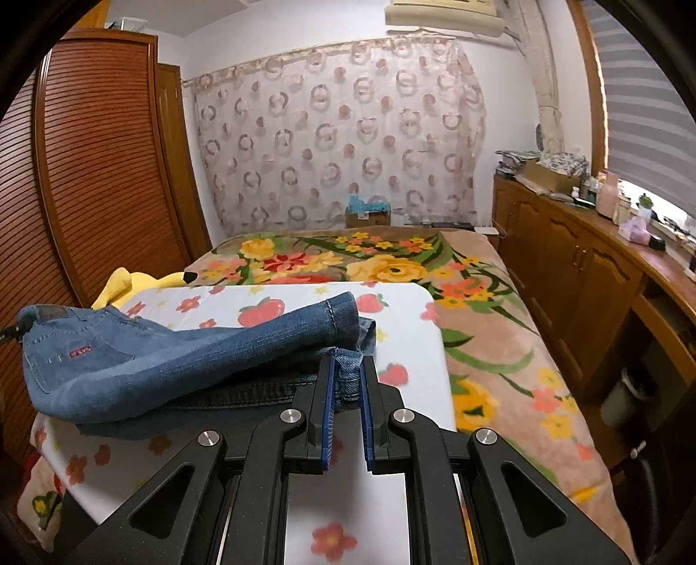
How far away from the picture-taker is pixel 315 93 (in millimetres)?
1551

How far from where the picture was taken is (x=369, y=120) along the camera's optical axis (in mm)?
1641

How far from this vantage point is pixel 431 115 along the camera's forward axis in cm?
153.8

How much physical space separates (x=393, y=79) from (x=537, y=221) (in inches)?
53.13

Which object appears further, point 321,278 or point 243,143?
point 243,143

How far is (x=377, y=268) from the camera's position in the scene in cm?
108.3

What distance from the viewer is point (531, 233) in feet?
4.305

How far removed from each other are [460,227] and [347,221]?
2.744 ft

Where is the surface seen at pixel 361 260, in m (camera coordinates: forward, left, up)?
(1.150, -0.071, 0.164)

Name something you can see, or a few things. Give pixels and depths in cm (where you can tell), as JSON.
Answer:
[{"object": "wooden cabinet", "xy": [587, 270]}, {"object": "pants", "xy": [174, 357]}, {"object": "white board", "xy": [405, 304]}, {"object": "patterned curtain", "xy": [348, 144], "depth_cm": 175.3}]

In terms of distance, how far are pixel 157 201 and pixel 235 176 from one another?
1.061 m

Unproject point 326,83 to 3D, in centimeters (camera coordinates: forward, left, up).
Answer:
(150.1, 12.6, 155.1)

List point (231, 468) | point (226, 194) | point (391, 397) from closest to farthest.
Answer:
1. point (231, 468)
2. point (391, 397)
3. point (226, 194)

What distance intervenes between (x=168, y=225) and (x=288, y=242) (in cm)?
64.7

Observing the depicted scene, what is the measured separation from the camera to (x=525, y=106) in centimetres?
132.6

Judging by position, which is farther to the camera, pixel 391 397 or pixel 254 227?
pixel 254 227

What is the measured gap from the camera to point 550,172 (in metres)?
1.088

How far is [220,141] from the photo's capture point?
177.9cm
